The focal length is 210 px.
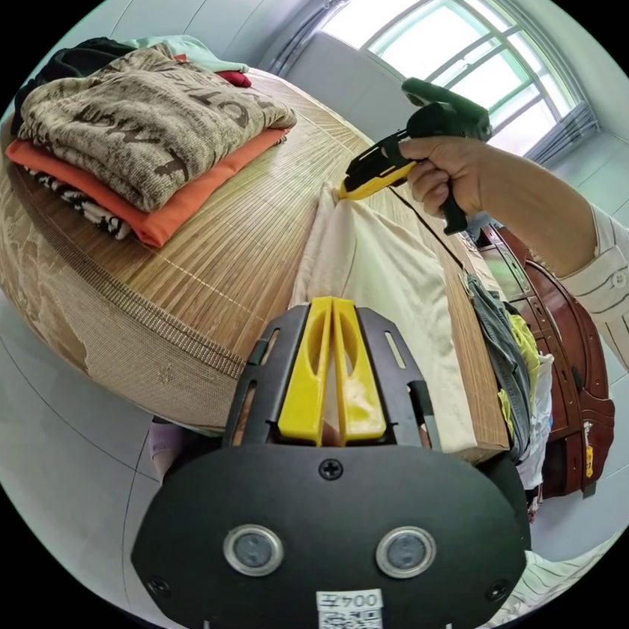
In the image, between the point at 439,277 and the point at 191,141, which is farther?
the point at 439,277

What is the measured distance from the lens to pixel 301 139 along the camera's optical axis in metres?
0.456

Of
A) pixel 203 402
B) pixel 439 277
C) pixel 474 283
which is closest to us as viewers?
pixel 203 402

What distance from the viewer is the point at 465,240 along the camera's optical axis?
1.605 metres

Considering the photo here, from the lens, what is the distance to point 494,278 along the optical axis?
1.402 meters

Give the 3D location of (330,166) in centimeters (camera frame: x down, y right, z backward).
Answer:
(-38.0, 3.5, -46.2)

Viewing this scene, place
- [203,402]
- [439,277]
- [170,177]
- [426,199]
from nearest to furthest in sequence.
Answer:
[170,177], [203,402], [426,199], [439,277]

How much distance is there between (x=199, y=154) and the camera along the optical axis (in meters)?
0.132

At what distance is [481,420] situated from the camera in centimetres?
35.0

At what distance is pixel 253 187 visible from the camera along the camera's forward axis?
0.824ft

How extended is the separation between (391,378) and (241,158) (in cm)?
31.0

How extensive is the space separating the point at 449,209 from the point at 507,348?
2.257 feet

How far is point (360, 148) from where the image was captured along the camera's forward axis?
2.750 feet

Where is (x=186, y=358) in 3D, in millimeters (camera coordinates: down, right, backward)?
(33, -93, -137)

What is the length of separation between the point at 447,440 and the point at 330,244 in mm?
298

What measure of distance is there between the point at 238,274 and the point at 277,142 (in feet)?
1.188

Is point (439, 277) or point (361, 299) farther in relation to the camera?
point (439, 277)

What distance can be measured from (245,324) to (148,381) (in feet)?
0.351

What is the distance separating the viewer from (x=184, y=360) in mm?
139

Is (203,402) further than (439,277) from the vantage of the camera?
No

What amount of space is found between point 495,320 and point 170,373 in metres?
0.925

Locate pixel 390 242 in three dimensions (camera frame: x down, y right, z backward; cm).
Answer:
(-13.2, 14.0, -35.9)

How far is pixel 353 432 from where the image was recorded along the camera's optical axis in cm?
6.1
